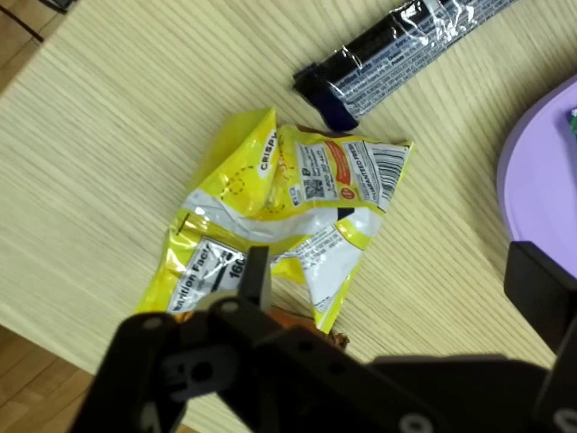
Compute the depth of the purple plate at pixel x=542, y=186 in camera coordinates. Use inches. Roughly is fine.
Answer:
12 inches
Compute the depth of the surface at x=528, y=208 in camera coordinates. Use inches. Roughly is fine.
Answer:
12 inches
Compute the depth of the counter at pixel x=68, y=168 in camera coordinates. Use inches. Roughly is fine.
Answer:
10 inches
Compute the depth of the surface at x=494, y=404 in camera coordinates. Use inches. Roughly is fine.
Answer:
3 inches
